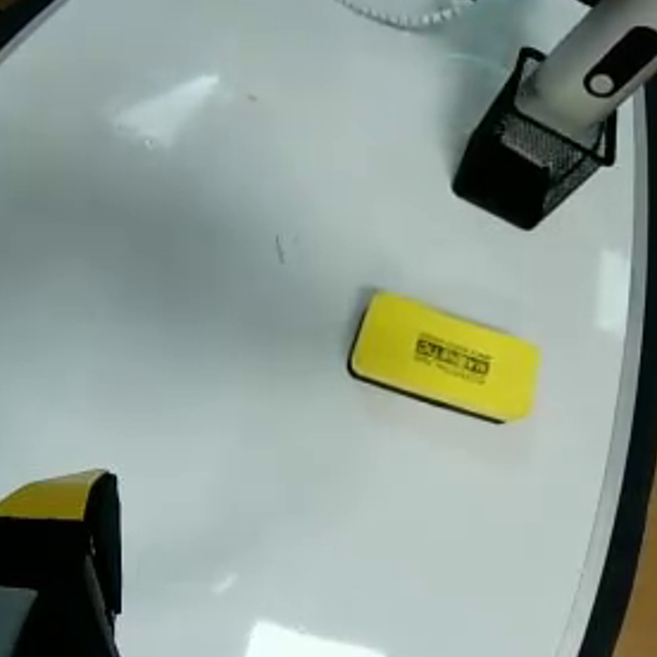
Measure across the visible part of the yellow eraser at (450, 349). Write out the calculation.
Real size ≈ 5.1 cm
Opposite edges: (433, 403), (460, 319)
Size in pixels = √((460 - 433)² + (403 - 319)²) = 88 px
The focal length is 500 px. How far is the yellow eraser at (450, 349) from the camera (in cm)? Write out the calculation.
Distance = focal length · real size / size in pixels = 500 · 5.1 / 88 = 29.0 cm
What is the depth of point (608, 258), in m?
0.387
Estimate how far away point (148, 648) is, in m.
0.184
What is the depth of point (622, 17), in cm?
22.1
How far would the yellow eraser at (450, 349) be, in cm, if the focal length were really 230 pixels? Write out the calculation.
Distance = focal length · real size / size in pixels = 230 · 5.1 / 88 = 13.3 cm
